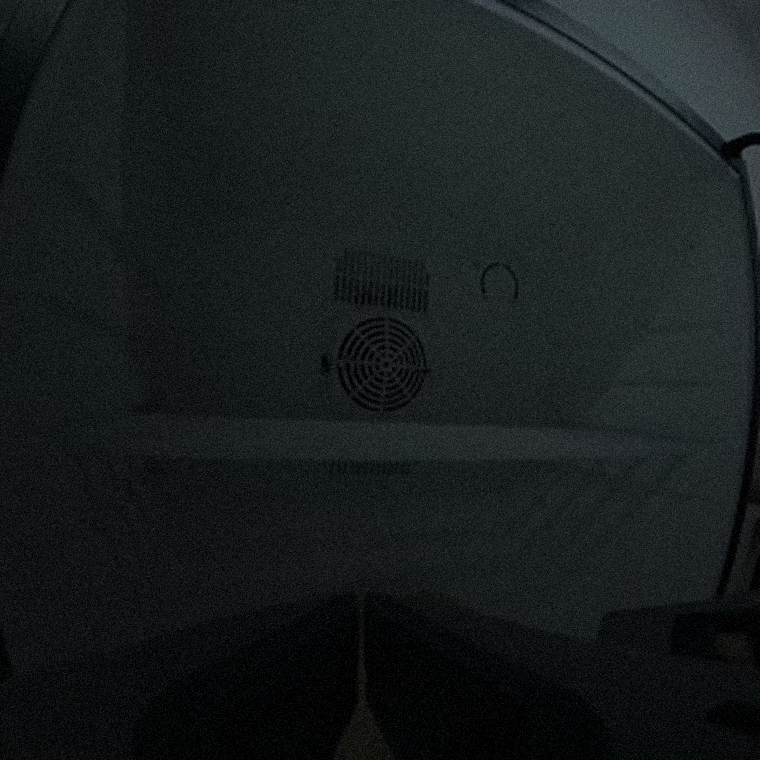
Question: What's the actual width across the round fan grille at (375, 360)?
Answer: ~83mm

